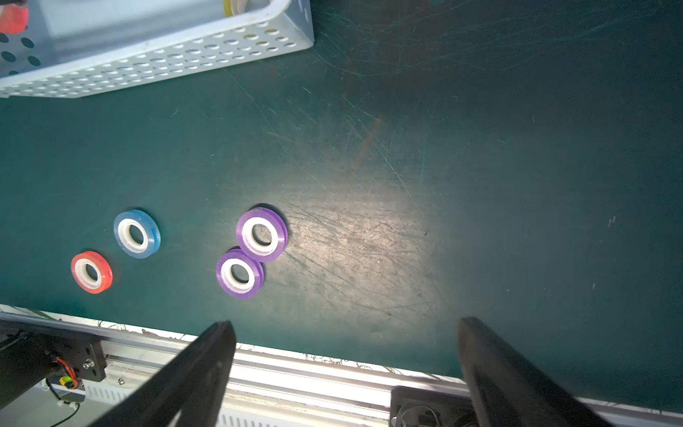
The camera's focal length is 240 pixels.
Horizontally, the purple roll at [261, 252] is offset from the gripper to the left.
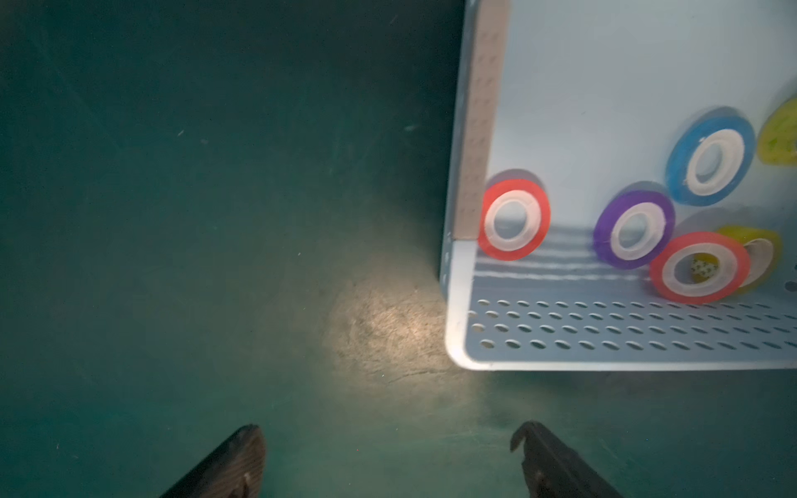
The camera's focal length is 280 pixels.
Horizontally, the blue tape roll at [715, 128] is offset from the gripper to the right.
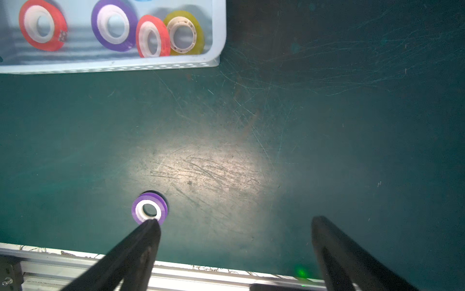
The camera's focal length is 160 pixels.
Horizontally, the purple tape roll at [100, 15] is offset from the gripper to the left.
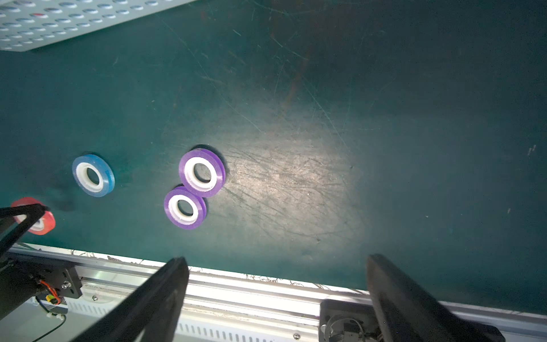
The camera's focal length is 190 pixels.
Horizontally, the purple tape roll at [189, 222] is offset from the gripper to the left.
